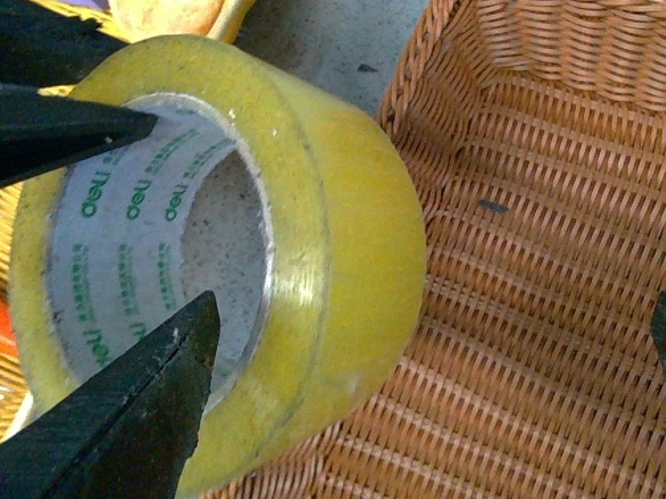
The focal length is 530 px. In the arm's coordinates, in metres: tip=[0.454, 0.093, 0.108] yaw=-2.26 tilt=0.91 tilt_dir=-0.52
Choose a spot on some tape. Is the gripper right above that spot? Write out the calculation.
Tape: at (266, 195)
Spot straight below the gripper: (466, 362)
Offset right in the image ≈ -0.032 m
Offset up in the image ≈ 0.023 m
Image right, in the arm's axes = (cos(yaw), sin(yaw)) = (cos(-2.26), sin(-2.26)) = (-0.636, -0.772)
Image up, in the arm's axes = (-sin(yaw), cos(yaw)) = (0.772, -0.636)
Move = offset right × image right + offset up × image up = -0.032 × (-0.636, -0.772) + 0.023 × (0.772, -0.636) = (0.038, 0.010) m
Goal = tip + move = (0.454, 0.093) + (0.038, 0.010) = (0.492, 0.103) m
Distance to move = √(0.038² + 0.010²) = 0.039 m
Lined up (within 0.02 m)? 0.039 ≥ 0.02, so no
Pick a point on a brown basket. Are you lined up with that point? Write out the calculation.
Brown basket: at (596, 129)
Spot straight below the gripper: (466, 362)
Offset right in the image ≈ 0.078 m
Offset up in the image ≈ 0.125 m
Image right, in the arm's axes = (cos(yaw), sin(yaw)) = (cos(-2.26), sin(-2.26)) = (-0.636, -0.772)
Image up, in the arm's axes = (-sin(yaw), cos(yaw)) = (0.772, -0.636)
Move = offset right × image right + offset up × image up = 0.078 × (-0.636, -0.772) + 0.125 × (0.772, -0.636) = (0.047, -0.140) m
Goal = tip + move = (0.454, 0.093) + (0.047, -0.140) = (0.501, -0.047) m
Distance to move = √(0.047² + (-0.140)²) = 0.148 m
Lined up (within 0.02 m)? 0.148 ≥ 0.02, so no
